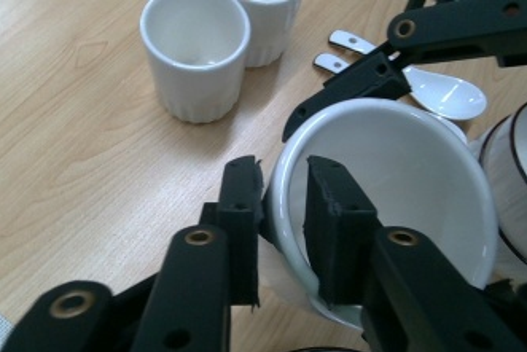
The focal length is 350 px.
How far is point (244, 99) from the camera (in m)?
0.264
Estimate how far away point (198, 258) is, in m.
0.065
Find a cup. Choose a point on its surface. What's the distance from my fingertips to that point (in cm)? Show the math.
Where the fingertips would meet: pixel (290, 210), depth ≈ 11.2 cm
Cup: pixel (195, 31), depth ≈ 22.9 cm
Ahead = object depth - fingertip depth = 22.9 - 11.2 = 11.7 cm
Right of the fingertips ≈ -5.2 cm
Down from the fingertips ≈ -11.3 cm
Distance = √(ahead² + right² + down²) = √(11.7² + (-5.2)² + (-11.3)²) = 17.1 cm
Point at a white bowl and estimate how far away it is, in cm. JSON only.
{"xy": [409, 163], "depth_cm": 10.4}
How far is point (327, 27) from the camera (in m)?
0.298
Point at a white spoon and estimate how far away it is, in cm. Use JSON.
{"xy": [443, 93], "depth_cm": 27.8}
